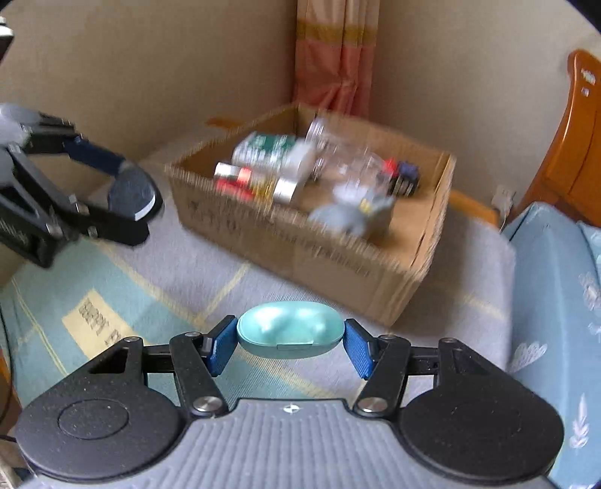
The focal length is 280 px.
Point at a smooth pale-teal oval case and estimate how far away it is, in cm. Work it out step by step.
Pixel: (286, 330)
Opposite edges: (237, 330), (344, 330)
Size in the image = 344 - 237 = 107 px
True size ≈ 4.9 cm
Distance = focal length * true size / size in the image = 280 * 4.9 / 107 = 12.8 cm
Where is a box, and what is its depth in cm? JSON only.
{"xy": [374, 279], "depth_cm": 19.4}
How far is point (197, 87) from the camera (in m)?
0.492
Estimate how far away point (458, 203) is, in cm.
36.6
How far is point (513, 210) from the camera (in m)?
0.821
